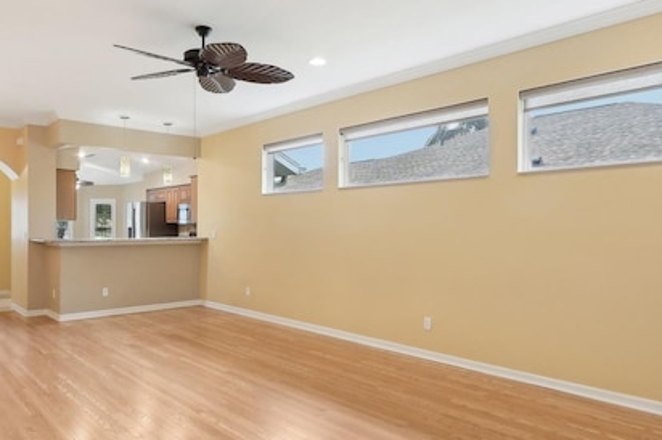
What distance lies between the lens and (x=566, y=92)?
3873mm

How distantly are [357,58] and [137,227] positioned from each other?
867 centimetres

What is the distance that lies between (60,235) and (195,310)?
4069 millimetres

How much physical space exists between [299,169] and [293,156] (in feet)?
0.77

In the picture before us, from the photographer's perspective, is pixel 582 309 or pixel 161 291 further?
pixel 161 291

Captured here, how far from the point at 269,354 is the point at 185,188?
5.94 meters

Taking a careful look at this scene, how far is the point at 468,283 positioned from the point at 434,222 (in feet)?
2.15

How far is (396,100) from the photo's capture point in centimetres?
492

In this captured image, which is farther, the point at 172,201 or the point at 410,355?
the point at 172,201

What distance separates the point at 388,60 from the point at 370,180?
132 cm

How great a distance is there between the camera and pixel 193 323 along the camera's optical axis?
5964 millimetres

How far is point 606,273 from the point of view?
358 cm

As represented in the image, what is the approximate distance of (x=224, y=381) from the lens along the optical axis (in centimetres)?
374

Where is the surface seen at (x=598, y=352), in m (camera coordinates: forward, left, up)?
(3.59, -1.96, -0.98)

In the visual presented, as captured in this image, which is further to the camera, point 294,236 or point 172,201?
point 172,201

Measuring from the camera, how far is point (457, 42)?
161 inches

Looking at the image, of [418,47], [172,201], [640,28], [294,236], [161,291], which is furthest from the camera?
[172,201]

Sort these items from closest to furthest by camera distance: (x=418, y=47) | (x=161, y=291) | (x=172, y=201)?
(x=418, y=47)
(x=161, y=291)
(x=172, y=201)

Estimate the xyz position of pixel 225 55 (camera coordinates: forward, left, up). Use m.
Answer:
(3.18, 0.73, 1.13)

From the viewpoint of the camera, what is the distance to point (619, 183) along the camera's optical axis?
3.53 metres

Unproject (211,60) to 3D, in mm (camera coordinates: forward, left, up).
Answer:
(3282, 861, 1136)

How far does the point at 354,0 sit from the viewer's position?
3.29 m

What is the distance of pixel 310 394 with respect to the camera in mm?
3522
